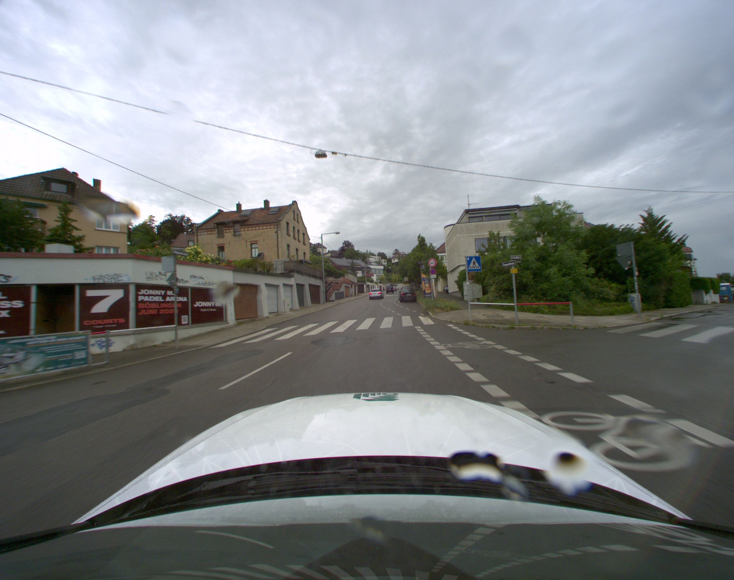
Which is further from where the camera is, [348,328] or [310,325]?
[310,325]

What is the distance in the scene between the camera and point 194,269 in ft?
43.5

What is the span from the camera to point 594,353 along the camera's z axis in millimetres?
6142

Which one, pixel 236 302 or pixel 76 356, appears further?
pixel 236 302

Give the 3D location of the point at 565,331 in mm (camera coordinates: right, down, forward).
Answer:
(6981, 1539, 9898)

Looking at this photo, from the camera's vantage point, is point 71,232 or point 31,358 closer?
point 31,358

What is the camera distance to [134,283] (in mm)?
10427

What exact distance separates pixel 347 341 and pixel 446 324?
5319 mm

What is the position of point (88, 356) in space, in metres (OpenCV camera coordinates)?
(-7.47, 1.78, 7.23)

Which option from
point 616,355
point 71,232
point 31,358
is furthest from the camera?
point 71,232

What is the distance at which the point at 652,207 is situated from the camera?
1303 inches

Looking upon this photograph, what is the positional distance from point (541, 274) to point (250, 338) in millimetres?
16580

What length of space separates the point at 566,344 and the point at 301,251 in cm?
3814

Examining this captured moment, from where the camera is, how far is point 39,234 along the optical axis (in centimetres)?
1480

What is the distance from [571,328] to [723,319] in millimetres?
6965

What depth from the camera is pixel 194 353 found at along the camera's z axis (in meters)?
8.94

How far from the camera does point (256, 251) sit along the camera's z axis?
35498 mm

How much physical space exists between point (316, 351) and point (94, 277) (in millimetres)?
8860

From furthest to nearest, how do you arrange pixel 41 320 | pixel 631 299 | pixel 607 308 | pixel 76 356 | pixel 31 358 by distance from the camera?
1. pixel 631 299
2. pixel 607 308
3. pixel 41 320
4. pixel 76 356
5. pixel 31 358

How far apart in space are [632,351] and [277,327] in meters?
13.8

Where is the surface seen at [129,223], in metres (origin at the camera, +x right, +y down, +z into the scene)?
(-26.14, -6.92, 29.59)

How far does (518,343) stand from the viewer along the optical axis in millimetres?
7856

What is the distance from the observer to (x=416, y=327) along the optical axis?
11807 millimetres
